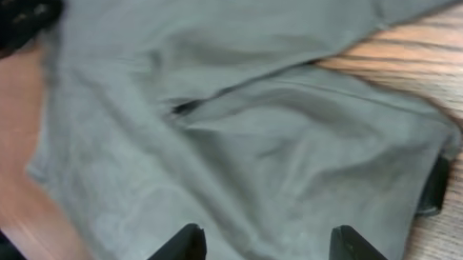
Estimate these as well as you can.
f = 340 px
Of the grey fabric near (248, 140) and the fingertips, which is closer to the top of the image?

the grey fabric near (248, 140)

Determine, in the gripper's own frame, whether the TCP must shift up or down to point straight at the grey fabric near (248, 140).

down

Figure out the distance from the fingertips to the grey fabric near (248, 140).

6.2 in

